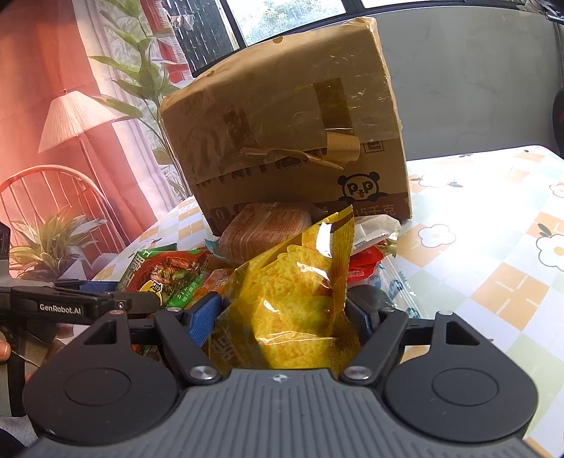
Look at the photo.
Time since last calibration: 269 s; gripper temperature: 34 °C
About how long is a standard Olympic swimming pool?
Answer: 50 metres
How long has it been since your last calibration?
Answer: 269 seconds
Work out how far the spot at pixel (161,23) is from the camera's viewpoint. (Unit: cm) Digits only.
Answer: 64.3
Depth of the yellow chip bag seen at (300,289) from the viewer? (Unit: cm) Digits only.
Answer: 11.8
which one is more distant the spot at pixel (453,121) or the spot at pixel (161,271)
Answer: spot at pixel (453,121)
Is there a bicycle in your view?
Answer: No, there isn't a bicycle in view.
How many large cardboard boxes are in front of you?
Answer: One
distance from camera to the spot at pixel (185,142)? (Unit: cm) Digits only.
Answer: 32.4
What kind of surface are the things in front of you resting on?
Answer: A pale checked surface with a flower pattern
